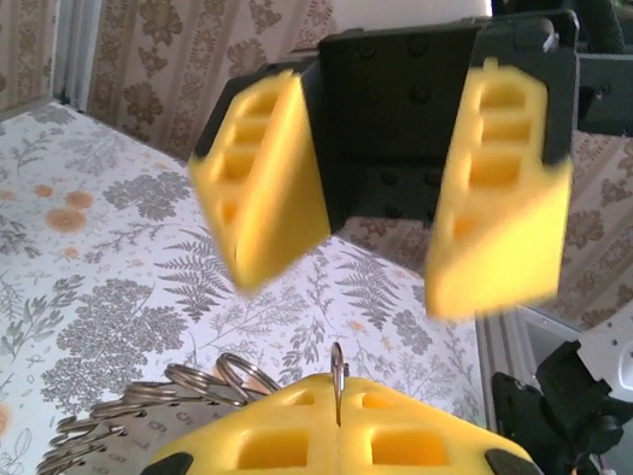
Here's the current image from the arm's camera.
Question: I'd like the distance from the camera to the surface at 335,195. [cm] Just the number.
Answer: 17.2

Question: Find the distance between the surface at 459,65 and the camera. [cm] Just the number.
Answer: 13.8

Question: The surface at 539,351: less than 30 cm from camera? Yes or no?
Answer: no

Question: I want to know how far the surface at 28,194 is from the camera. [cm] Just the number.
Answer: 53.5

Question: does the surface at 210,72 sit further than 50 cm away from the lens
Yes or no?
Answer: yes

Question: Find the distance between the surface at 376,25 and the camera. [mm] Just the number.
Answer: 152

